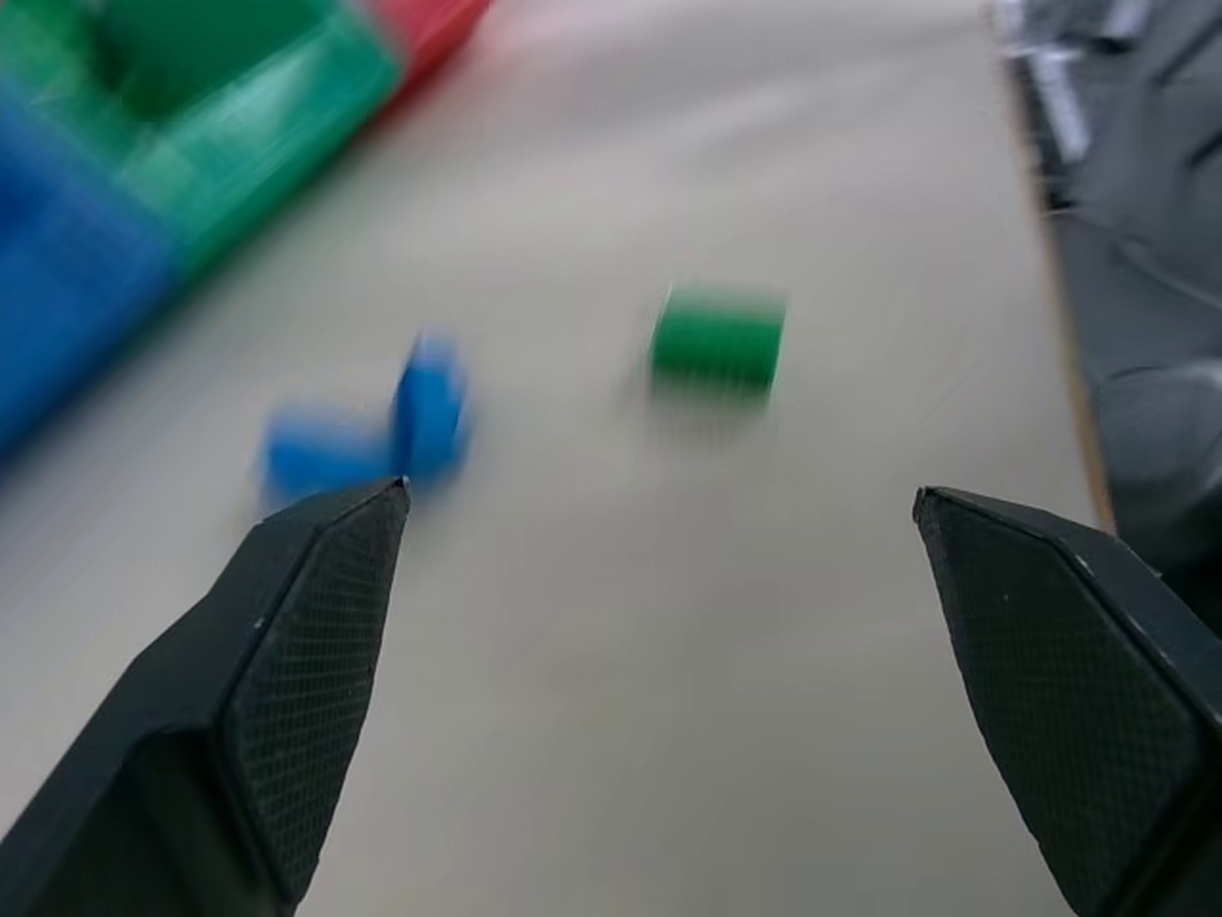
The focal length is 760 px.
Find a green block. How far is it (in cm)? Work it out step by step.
Location: (715, 335)
Endpoints: (657, 325), (780, 344)
Size in pixels = √((780 − 657)² + (344 − 325)²) = 124 px
Actual size ≈ 3.3 cm
Distance = focal length × actual size ÷ size in pixels = 760 × 3.3 ÷ 124 = 20.2 cm
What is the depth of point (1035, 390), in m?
0.19
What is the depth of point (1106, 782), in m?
0.06
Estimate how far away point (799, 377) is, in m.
0.19
